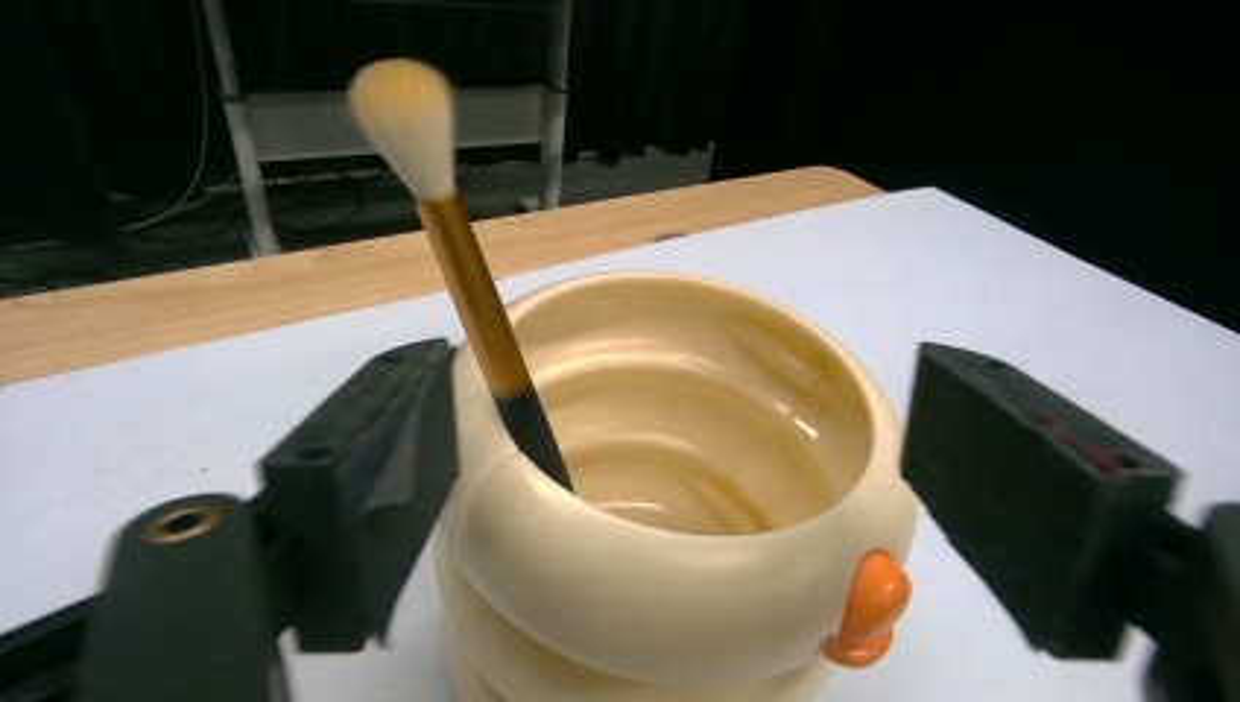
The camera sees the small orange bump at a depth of 0.10 metres.
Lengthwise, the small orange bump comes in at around 0.02 metres.
